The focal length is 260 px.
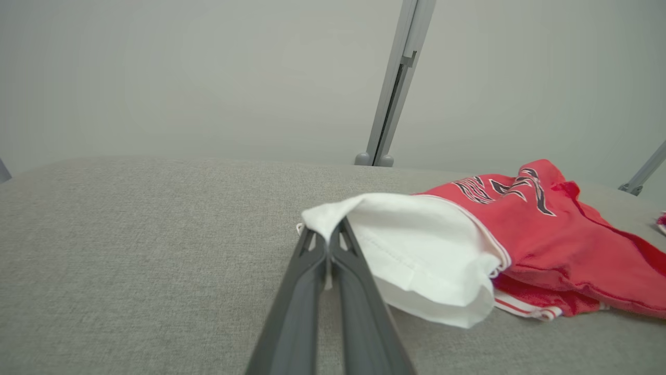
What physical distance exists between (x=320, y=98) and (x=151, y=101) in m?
0.38

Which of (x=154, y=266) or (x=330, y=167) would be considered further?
(x=330, y=167)

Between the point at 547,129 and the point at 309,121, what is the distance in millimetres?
701

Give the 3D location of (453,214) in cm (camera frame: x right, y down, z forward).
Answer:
(6.5, 0.7, 13.6)

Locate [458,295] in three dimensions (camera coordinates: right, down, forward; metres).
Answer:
(0.061, 0.046, 0.124)

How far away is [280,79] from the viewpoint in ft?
1.88

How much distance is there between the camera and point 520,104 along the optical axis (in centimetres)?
67.9

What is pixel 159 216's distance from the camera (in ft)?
0.75

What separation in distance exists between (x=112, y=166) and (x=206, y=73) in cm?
34.3

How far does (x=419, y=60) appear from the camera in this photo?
586 mm

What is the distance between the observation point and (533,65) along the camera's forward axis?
24.45 inches

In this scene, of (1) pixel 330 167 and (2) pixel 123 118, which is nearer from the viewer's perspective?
(1) pixel 330 167

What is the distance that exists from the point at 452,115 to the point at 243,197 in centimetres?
62.1

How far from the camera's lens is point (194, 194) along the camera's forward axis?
263 millimetres

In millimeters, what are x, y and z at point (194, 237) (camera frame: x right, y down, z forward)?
(-116, 30, 212)

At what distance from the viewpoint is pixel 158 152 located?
2.046 feet

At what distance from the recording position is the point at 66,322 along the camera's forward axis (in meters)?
0.15

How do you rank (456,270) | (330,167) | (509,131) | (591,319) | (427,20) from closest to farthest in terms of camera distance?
(456,270), (591,319), (330,167), (427,20), (509,131)

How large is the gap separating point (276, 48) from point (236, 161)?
336 millimetres

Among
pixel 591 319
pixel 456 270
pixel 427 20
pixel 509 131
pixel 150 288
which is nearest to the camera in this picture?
pixel 456 270

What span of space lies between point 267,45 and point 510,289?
0.59m

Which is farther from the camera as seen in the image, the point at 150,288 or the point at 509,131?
the point at 509,131

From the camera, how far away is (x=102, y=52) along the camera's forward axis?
1.599 ft
